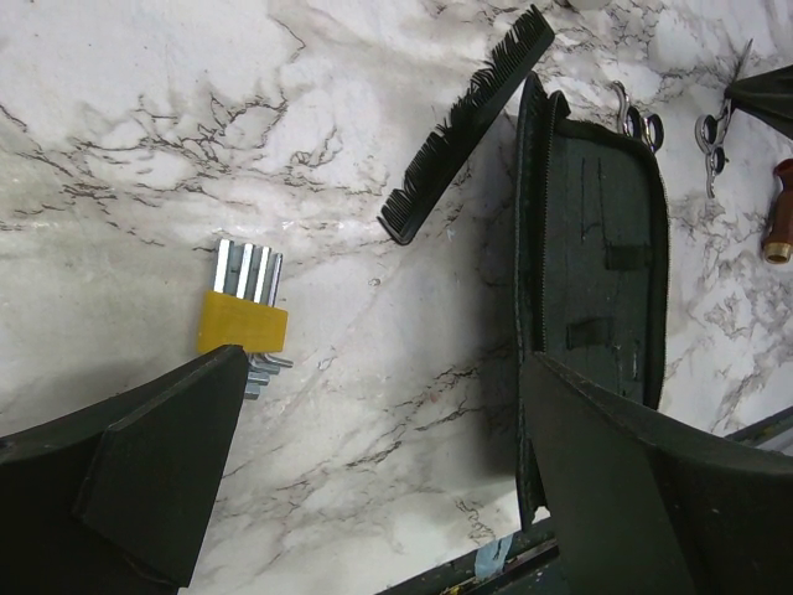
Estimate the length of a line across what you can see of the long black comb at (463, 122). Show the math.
Real size ≈ 2.3 cm
Endpoints: (449, 112), (483, 136)
Size in the image = √((483 - 449)² + (136 - 112)²) = 42 px
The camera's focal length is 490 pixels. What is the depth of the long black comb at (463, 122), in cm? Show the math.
Distance from the camera = focal length × real size / size in the image = 490 × 2.3 / 42 = 26.8 cm
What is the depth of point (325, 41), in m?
0.207
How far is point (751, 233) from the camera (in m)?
0.466
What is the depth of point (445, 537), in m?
0.255
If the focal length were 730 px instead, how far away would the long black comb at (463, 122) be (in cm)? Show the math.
Distance from the camera = focal length × real size / size in the image = 730 × 2.3 / 42 = 40.0 cm
